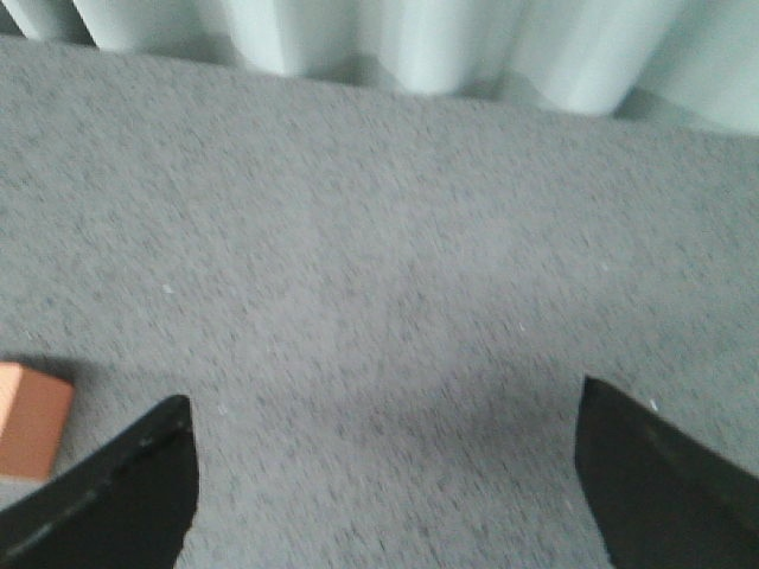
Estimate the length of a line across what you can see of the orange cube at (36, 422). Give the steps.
Real size ≈ 6.5 cm
Endpoints: (36, 371), (36, 479)
Size in pixels = 479 − 371 = 108 px
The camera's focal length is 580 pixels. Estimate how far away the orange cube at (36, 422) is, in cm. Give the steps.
Depth = focal length × real size / size in pixels = 580 × 6.5 / 108 = 34.9 cm
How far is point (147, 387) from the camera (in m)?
0.375
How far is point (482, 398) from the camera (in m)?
0.382
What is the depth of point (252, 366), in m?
0.383
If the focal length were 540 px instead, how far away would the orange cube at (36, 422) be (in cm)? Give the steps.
Depth = focal length × real size / size in pixels = 540 × 6.5 / 108 = 32.5 cm
